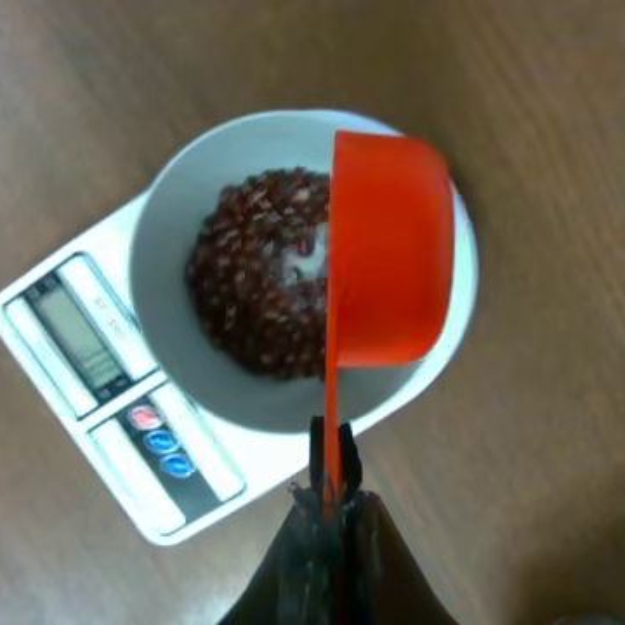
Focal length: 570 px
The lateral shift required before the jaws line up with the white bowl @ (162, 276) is eight centimetres left.
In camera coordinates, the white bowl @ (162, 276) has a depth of twenty-three centimetres.
